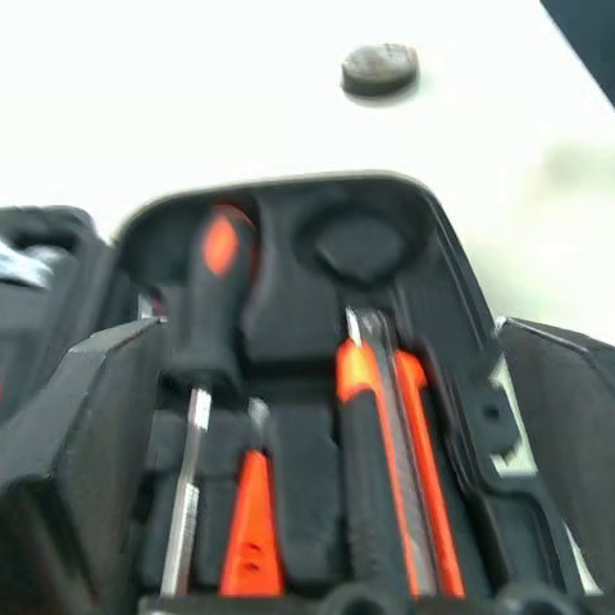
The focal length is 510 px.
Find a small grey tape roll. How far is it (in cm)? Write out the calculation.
Pixel: (379, 67)
Endpoints: (342, 70), (418, 70)
Size in pixels = 418 - 342 = 76 px
True size: about 5.0 cm
Depth = focal length * true size / size in pixels = 510 * 5.0 / 76 = 33.6 cm
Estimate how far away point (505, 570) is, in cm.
12.3
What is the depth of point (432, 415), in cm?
15.7
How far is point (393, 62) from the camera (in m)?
0.333
